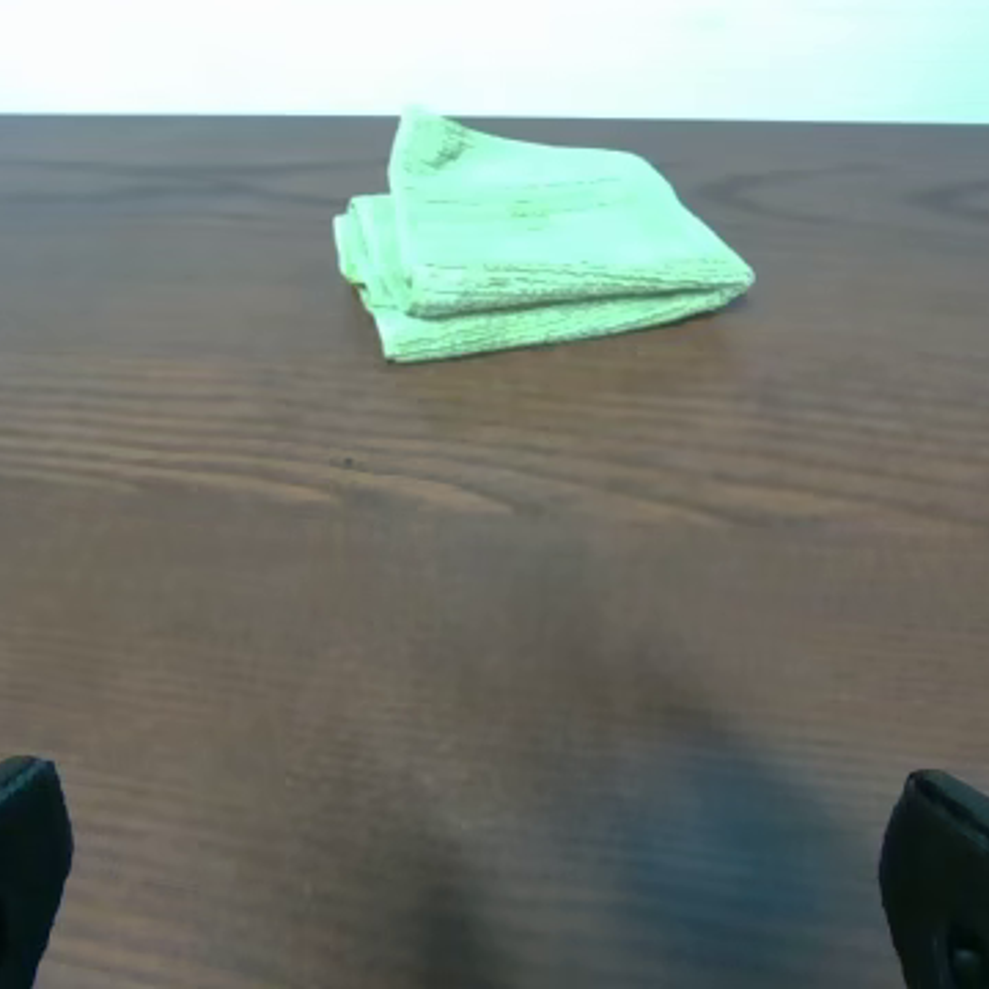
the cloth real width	15.2 cm
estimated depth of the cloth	37.4 cm
